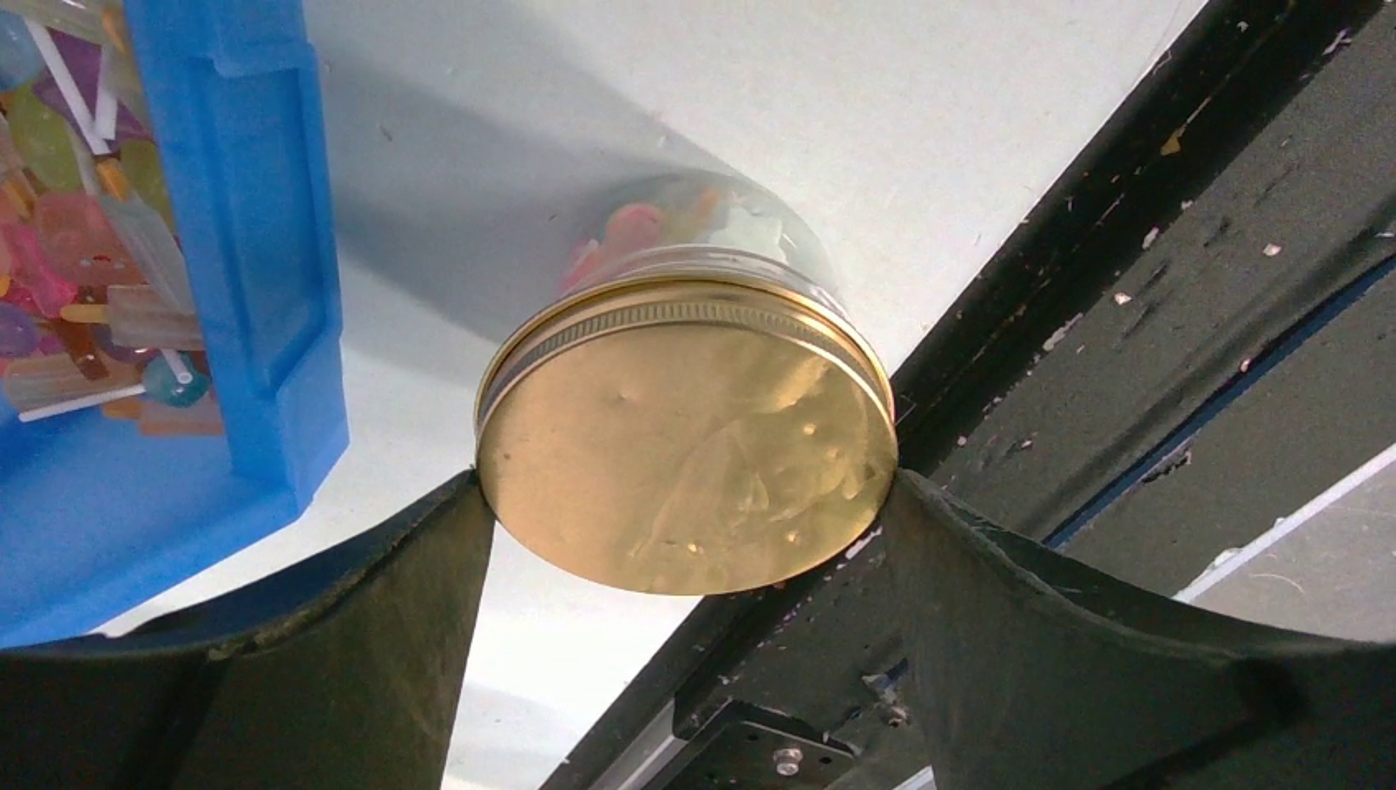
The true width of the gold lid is 3.0 inches.
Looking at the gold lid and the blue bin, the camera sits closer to the gold lid.
